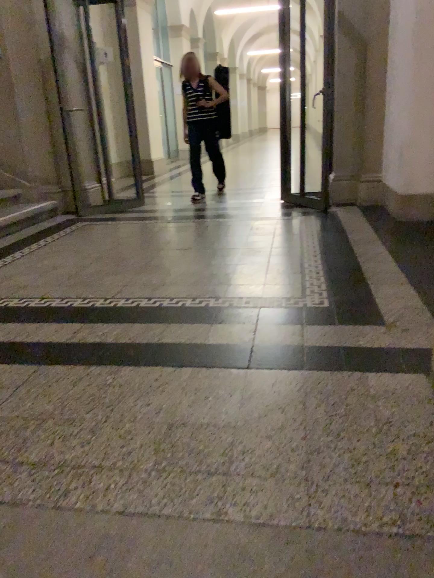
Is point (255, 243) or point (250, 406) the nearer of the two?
point (250, 406)

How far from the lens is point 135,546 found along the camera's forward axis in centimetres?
103

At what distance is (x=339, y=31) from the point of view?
170 inches

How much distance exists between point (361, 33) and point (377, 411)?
13.1 feet

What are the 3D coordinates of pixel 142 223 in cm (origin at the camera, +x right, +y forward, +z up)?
(-68, 446, 55)

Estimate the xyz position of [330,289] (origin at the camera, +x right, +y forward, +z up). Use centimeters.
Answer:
(58, 247, -3)

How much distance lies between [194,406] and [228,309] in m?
0.83

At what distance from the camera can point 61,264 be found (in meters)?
3.30

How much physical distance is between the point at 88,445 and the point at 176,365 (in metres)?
0.50

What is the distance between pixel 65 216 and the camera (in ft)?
16.3

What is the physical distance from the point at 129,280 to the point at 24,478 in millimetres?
1671

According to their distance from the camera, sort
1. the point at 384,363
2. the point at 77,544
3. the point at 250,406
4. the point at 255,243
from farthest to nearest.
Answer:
1. the point at 255,243
2. the point at 384,363
3. the point at 250,406
4. the point at 77,544

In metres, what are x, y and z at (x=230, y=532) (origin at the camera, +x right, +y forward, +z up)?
(0.03, 1.04, -0.54)

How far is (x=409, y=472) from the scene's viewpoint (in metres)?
1.18

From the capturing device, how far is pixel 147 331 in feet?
6.89

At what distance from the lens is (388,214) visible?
13.3 feet

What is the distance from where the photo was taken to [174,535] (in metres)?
1.05

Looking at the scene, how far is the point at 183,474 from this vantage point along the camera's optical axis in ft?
4.03

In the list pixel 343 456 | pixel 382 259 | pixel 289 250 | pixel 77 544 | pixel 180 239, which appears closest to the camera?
pixel 77 544

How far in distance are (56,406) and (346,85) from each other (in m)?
4.09

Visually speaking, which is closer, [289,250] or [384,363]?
[384,363]

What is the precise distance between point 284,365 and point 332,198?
336 cm
